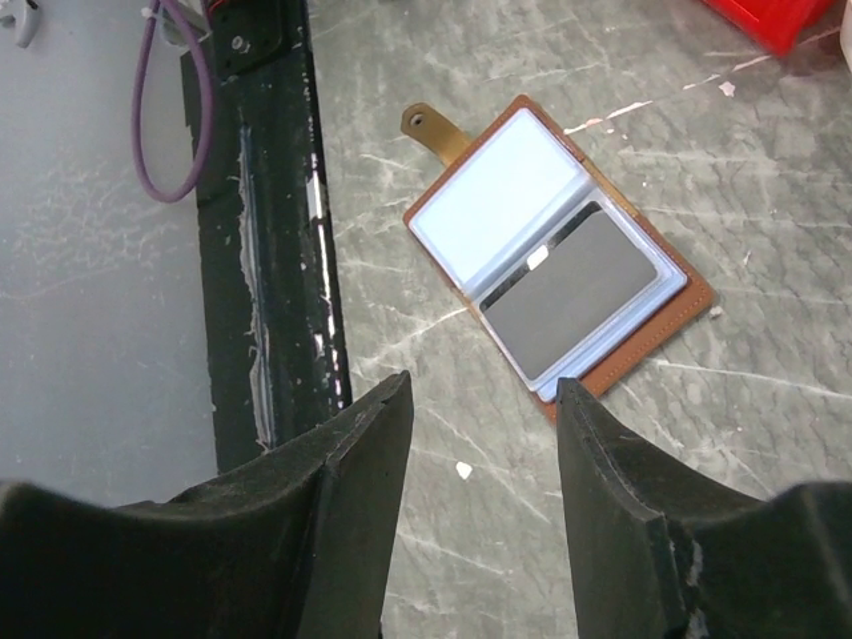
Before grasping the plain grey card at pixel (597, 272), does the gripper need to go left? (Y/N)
N
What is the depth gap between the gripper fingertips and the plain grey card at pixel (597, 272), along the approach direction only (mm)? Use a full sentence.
Ignoring sideways offset, the plain grey card at pixel (597, 272) is ahead of the fingertips along the gripper's pointing direction by 125 mm.
